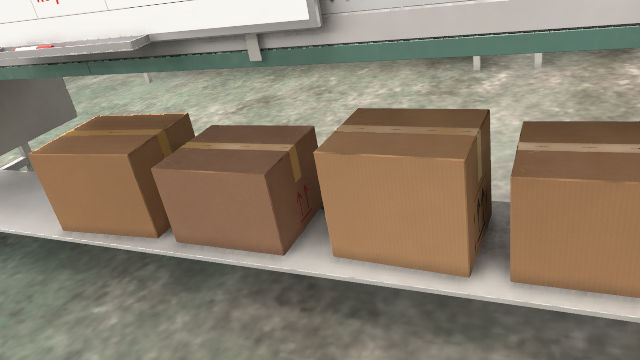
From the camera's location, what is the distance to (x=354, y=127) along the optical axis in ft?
4.623

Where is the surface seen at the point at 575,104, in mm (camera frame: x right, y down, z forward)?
(1274, -376, 2587)

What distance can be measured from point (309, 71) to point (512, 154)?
2060 millimetres

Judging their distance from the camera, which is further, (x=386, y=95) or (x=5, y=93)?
(x=386, y=95)

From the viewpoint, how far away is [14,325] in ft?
5.759

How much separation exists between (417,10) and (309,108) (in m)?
2.289

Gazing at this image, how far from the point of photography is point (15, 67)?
1.426 metres

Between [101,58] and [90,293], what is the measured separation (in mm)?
942

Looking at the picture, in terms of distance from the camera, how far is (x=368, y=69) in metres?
3.727

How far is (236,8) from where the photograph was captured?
1.038 metres

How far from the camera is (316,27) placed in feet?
3.251

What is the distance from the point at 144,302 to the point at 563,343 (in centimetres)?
128.2

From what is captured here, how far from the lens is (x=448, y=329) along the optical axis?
4.642 feet

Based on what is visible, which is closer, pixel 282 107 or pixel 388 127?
pixel 388 127

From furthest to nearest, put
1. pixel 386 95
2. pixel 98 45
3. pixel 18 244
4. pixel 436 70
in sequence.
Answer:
pixel 436 70 > pixel 386 95 > pixel 18 244 > pixel 98 45

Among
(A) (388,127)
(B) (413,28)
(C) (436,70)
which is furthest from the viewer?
(C) (436,70)

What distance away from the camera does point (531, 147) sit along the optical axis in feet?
4.012

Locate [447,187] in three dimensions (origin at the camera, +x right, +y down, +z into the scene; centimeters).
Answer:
(29.3, 1.7, 119.2)

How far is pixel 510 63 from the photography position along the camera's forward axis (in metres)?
3.316

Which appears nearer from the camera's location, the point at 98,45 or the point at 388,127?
the point at 98,45

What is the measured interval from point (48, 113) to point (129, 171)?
98.1cm

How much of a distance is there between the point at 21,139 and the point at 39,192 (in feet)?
0.773

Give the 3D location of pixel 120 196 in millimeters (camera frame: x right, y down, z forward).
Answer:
(-644, 53, 1676)
